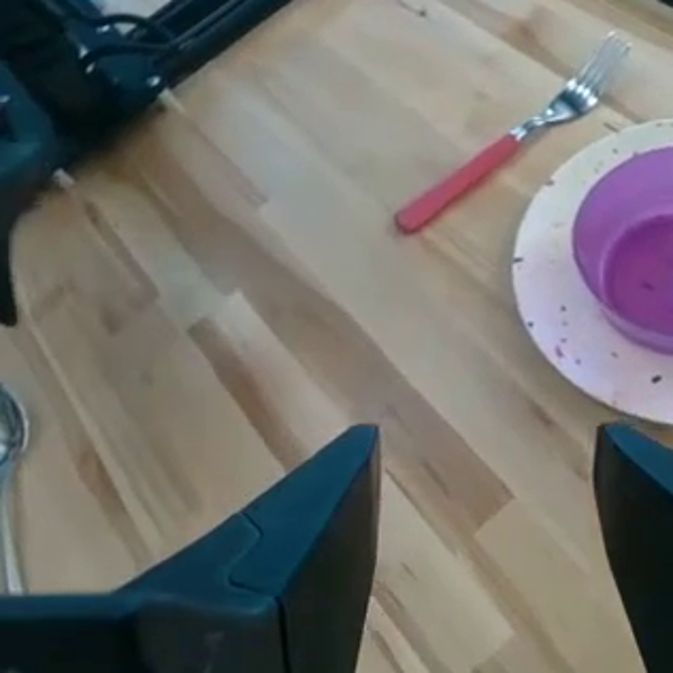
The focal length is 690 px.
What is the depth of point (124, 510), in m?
0.429
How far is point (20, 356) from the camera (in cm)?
51.6
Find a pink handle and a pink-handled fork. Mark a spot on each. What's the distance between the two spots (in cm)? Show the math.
Pink handle: at (444, 194), depth: about 48.2 cm
Pink-handled fork: at (580, 96), depth: about 50.0 cm
Gap in the image plane: about 12.5 cm
Depth gap = 50.0 - 48.2 = 1.8 cm
Straight-line distance = sqrt(gap in the image plane^2 + depth gap^2) = sqrt(12.5^2 + 1.8^2) = 12.6 cm
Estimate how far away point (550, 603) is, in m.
0.341
